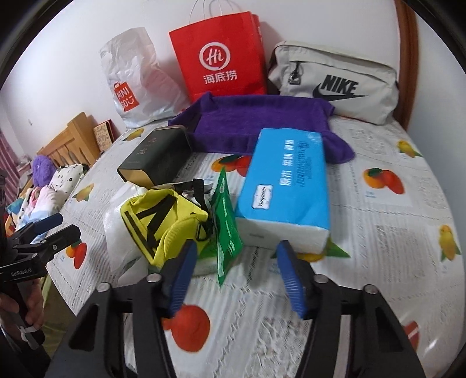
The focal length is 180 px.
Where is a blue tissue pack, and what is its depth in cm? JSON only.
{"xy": [284, 197], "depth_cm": 15.6}
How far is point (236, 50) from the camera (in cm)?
33.9
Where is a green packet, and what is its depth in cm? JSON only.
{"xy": [219, 206], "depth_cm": 17.9}
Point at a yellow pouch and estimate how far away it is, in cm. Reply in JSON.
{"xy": [159, 219], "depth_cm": 17.1}
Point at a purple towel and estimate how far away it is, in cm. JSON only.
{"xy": [220, 124], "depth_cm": 38.6}
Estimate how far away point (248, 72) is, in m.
0.38
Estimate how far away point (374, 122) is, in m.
0.32
